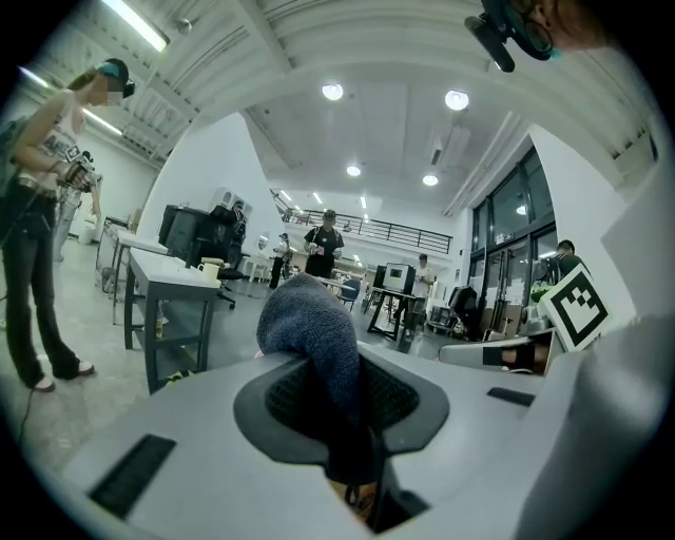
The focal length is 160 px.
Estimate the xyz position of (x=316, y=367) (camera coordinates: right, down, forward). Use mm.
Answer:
(-11, 63, 90)

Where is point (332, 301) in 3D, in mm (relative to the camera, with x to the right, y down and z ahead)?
(-2, 22, 103)

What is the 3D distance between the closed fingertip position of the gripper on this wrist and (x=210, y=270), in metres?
1.00

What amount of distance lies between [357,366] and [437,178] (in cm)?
677.2

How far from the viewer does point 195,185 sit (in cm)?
193.7

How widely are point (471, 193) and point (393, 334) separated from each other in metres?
5.69

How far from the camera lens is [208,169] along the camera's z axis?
208.0 centimetres

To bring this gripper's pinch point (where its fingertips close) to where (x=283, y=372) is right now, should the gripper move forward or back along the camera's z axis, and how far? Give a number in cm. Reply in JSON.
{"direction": "back", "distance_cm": 4.0}

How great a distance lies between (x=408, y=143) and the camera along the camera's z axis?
4057 mm

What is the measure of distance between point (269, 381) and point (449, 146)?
6025 millimetres

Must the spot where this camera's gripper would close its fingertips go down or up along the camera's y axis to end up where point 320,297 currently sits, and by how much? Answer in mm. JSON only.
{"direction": "up", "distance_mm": 33}

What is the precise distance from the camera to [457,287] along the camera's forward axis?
4373 mm

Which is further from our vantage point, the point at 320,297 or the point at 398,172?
the point at 398,172

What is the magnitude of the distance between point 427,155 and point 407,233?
2.97 metres

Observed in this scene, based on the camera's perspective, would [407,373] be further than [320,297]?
No

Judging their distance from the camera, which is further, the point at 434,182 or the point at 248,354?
the point at 434,182

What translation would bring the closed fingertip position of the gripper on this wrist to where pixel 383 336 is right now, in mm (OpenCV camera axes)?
(811, 1139, 2428)

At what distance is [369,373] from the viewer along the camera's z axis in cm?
8.7

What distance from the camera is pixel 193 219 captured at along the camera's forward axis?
1.53 meters

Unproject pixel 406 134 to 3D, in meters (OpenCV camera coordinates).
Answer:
(2.164, -4.040, 3.791)

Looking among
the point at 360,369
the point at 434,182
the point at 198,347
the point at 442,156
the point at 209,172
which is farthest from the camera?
the point at 434,182

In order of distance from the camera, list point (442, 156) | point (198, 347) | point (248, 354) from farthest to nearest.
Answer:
point (442, 156), point (248, 354), point (198, 347)

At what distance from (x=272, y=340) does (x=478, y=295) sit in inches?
223.92

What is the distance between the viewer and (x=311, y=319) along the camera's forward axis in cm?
9.4

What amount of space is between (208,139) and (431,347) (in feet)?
17.39

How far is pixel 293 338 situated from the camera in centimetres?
9.3

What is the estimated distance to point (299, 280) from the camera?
0.388 ft
